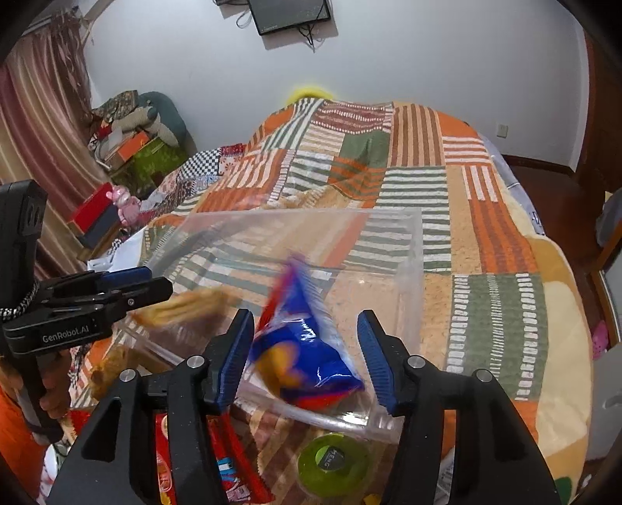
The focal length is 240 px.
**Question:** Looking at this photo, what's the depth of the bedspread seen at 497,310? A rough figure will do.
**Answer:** 6 inches

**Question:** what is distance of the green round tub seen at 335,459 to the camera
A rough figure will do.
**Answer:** 4 inches

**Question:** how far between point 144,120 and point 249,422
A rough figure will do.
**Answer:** 69 inches

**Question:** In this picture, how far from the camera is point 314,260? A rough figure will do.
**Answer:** 10 inches

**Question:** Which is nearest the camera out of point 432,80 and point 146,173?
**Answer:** point 432,80

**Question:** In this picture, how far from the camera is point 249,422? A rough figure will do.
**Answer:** 6 inches

